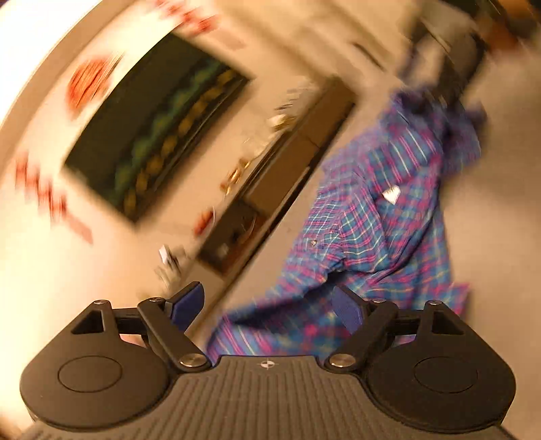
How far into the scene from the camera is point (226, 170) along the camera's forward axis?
1.808m

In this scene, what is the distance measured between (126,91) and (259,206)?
1287 mm

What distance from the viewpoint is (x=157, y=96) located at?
1494mm

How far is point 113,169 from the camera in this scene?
149.3 centimetres

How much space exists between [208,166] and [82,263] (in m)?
1.263

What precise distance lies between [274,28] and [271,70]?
368mm

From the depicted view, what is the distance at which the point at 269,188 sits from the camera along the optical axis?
1.561m

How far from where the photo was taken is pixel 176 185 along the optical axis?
1.725 meters

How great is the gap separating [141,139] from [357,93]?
1590mm

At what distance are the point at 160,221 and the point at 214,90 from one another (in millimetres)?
1022

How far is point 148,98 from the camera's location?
1.477 meters

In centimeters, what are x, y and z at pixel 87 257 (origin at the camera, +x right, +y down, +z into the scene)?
(-140.7, 22.0, 160.1)

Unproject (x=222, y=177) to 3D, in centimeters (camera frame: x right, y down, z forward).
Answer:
(-33.5, -37.6, 181.0)

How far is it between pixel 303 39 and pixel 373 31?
1.735 ft

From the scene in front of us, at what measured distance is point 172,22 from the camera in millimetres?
1438

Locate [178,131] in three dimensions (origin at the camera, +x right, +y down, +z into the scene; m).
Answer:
(-0.620, -0.665, 1.581)

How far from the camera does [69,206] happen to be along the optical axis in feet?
4.932

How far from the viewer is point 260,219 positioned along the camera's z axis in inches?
61.39
